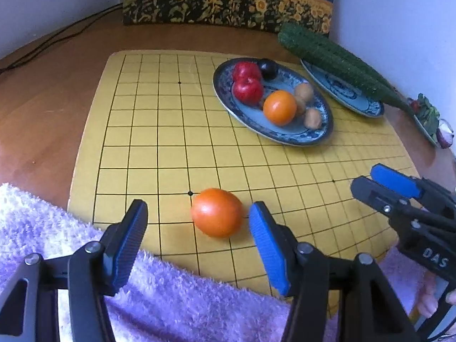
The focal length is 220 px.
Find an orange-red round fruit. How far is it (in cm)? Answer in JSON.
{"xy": [216, 212], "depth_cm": 12.6}
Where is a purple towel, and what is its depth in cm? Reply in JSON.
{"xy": [170, 296], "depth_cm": 10.4}
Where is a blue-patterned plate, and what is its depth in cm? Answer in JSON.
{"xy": [277, 137], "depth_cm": 19.4}
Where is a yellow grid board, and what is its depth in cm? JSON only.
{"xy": [170, 137], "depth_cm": 18.8}
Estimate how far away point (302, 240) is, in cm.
14.3
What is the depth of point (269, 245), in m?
0.083
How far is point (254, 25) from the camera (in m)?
0.392
